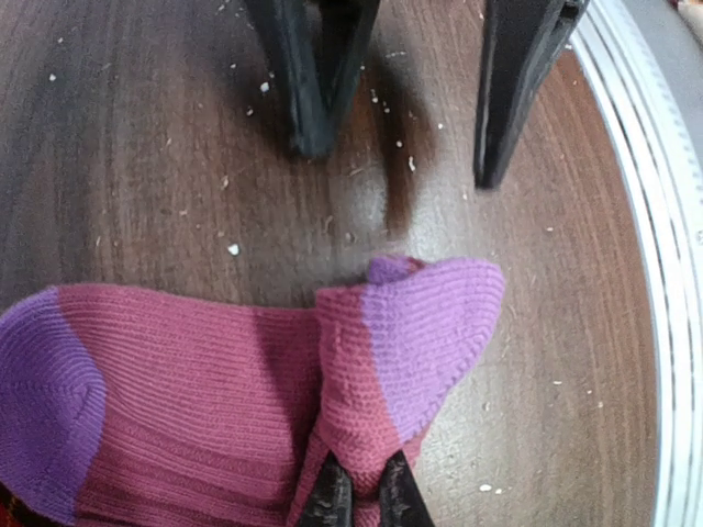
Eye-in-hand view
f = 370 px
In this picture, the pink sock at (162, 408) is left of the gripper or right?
left
